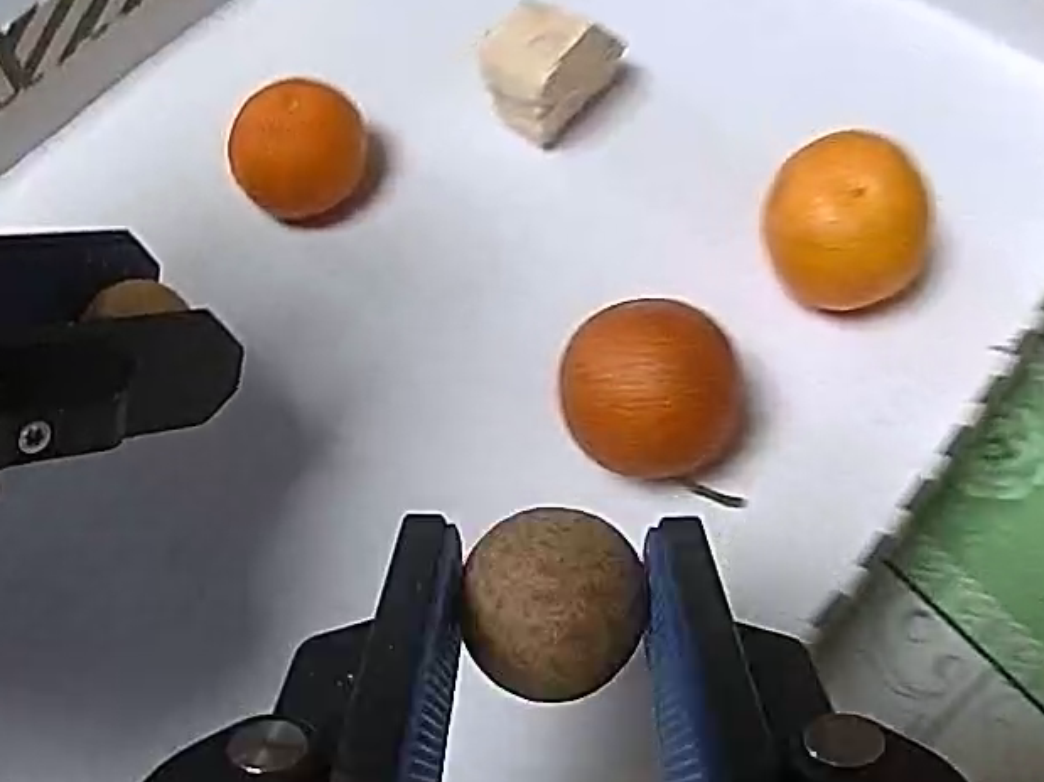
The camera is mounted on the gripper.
Tell me if the brown fruit @ <651, 371> would slide into a 1 centimeter opening without touching the sides.
Answer: No
Estimate the distance between the camera and the brown fruit @ <651, 371>. (Unit: cm) Tell me briefly.
Answer: 16.4 centimeters, roughly.
